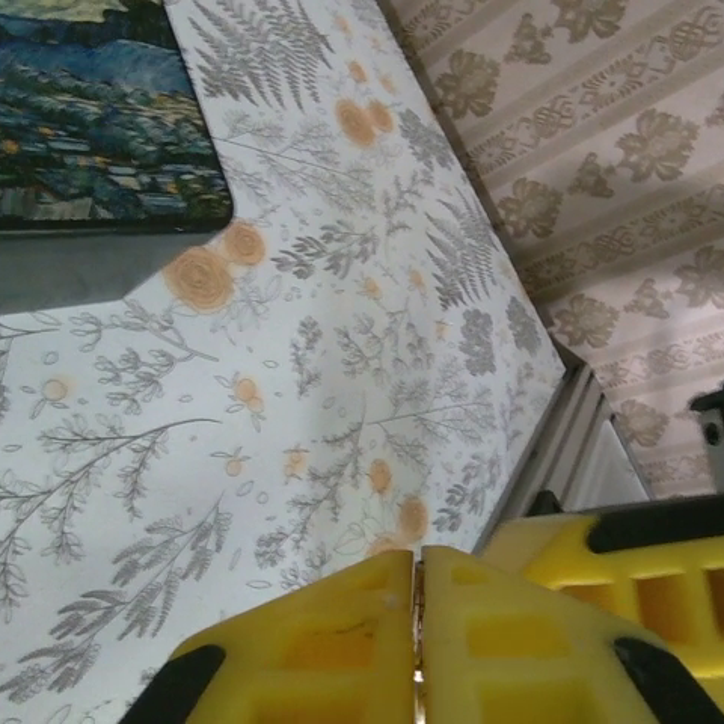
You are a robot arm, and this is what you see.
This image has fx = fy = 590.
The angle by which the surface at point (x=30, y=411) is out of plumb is 90 deg.
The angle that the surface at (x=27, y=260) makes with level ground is 88 deg.
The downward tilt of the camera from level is 42 deg.
